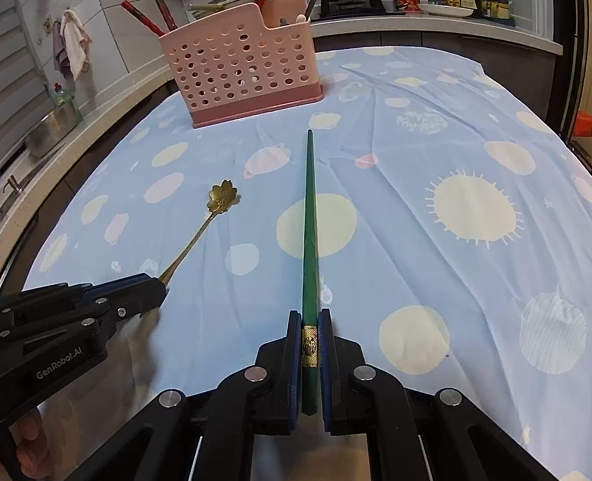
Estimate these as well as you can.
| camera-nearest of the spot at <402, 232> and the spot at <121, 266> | the spot at <402, 232> |
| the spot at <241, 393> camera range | 66 millimetres |
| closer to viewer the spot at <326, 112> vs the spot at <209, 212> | the spot at <209, 212> |
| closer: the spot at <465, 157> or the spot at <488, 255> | the spot at <488, 255> |
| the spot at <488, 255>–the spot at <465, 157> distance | 100 millimetres |
